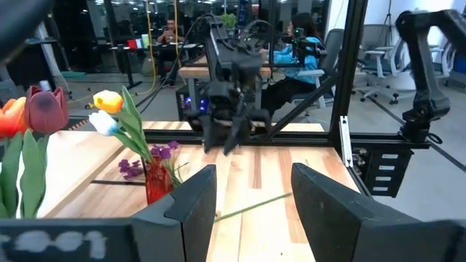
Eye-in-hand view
Operator question: how far should I jog the arm left/right and up/down to center on the dark red tulip (millimeters)? Left by 203 mm, up by 3 mm.
please estimate depth for the dark red tulip
Answer in millimeters. Around 238 mm.
